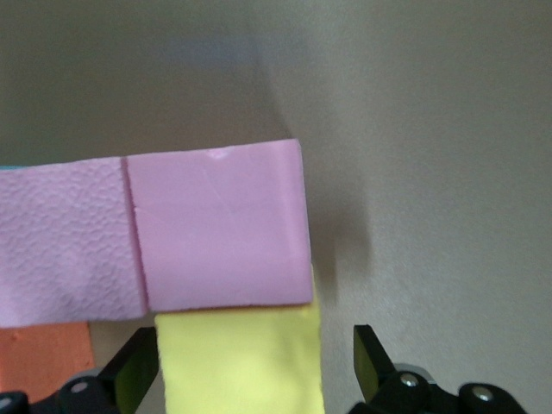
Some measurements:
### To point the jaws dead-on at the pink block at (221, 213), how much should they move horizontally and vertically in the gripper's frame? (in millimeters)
left 10mm, then up 63mm

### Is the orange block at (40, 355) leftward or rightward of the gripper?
left

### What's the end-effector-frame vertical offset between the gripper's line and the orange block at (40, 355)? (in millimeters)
down 12mm

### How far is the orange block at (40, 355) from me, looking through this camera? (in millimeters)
161mm

